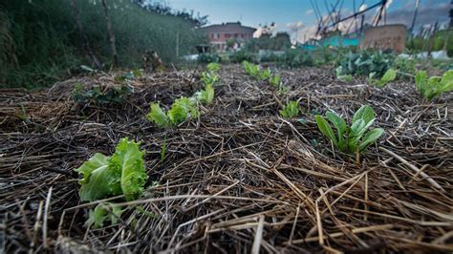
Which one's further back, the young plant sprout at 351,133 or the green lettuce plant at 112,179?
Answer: Looks like the young plant sprout.
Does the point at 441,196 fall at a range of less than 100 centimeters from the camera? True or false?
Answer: true
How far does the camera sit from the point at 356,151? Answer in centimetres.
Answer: About 59.1 centimeters.
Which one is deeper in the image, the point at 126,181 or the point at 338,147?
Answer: The point at 338,147 is further away.
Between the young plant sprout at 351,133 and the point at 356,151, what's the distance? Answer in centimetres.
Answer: It comes to 4.5 centimeters.
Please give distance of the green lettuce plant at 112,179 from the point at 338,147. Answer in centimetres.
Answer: roughly 50.0 centimeters
